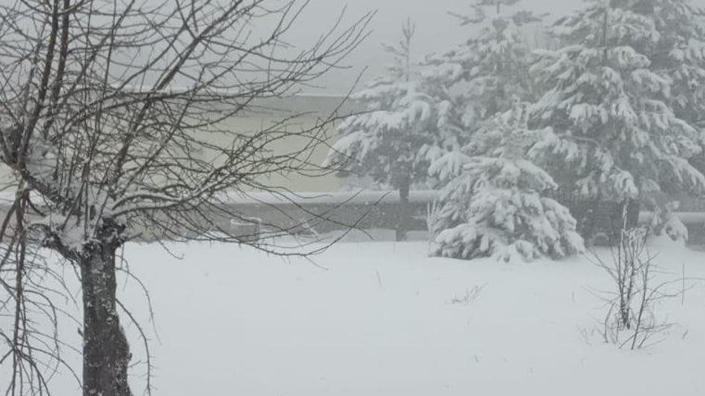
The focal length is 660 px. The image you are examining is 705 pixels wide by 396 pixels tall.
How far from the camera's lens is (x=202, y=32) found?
3209mm

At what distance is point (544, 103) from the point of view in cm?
1797

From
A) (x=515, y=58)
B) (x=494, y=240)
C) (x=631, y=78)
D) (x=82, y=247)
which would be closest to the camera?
(x=82, y=247)

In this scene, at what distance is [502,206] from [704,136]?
27.5ft

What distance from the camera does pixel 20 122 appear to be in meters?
3.13

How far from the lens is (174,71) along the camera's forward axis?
3.37 meters

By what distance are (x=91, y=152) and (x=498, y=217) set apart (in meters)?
12.3

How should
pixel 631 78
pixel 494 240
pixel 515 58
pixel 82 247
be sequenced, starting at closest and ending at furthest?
pixel 82 247
pixel 494 240
pixel 631 78
pixel 515 58

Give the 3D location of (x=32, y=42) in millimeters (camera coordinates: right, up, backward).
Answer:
(-1552, 758, -3214)

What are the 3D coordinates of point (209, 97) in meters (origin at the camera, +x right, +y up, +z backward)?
(-0.78, 0.55, -3.61)

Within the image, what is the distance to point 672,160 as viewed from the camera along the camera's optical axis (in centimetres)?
1755

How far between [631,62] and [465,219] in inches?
239

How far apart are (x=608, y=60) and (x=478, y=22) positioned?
5.36 meters

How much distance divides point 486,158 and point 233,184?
12438 mm

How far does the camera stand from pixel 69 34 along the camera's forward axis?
326 centimetres

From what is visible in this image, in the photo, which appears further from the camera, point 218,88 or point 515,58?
point 515,58

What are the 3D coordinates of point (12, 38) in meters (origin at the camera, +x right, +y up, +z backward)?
(-2.02, 0.95, -3.93)

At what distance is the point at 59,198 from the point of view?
3.57 metres

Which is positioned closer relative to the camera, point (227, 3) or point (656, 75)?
point (227, 3)

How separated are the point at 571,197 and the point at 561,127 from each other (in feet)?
6.58

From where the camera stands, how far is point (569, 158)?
16.9 metres

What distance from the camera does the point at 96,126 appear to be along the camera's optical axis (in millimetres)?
3029
